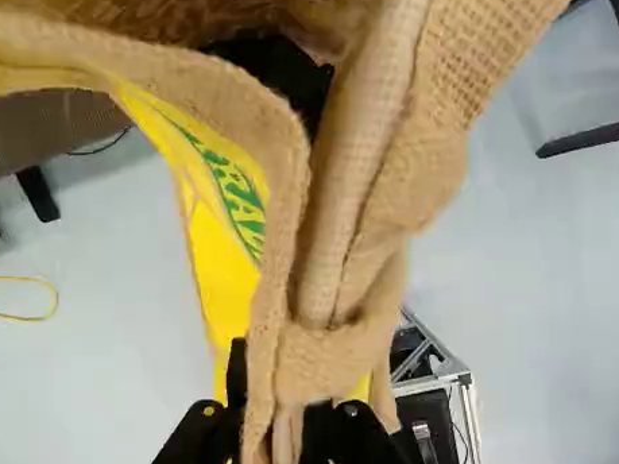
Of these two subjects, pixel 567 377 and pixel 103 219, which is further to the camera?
pixel 567 377

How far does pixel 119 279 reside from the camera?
1.117m

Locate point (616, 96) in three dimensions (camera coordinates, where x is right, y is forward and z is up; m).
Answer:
(0.943, 1.132, 0.411)

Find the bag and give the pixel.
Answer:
(227,240)

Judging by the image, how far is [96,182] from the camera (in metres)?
1.080

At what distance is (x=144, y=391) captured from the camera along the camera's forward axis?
1165 mm

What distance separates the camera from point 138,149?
107.8cm

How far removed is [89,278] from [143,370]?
0.407 m

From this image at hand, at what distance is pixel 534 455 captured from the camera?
1.266 m

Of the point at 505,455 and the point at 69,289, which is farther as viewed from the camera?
the point at 505,455

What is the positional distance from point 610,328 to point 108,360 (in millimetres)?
1863

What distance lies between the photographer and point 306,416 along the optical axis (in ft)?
0.380

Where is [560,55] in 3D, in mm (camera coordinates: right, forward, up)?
(750, 1115, 524)

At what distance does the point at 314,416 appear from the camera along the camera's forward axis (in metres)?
0.117

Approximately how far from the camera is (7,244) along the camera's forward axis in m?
1.080

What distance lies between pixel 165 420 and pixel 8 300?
0.763 meters

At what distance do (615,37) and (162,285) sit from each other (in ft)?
5.408

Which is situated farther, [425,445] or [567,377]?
[567,377]
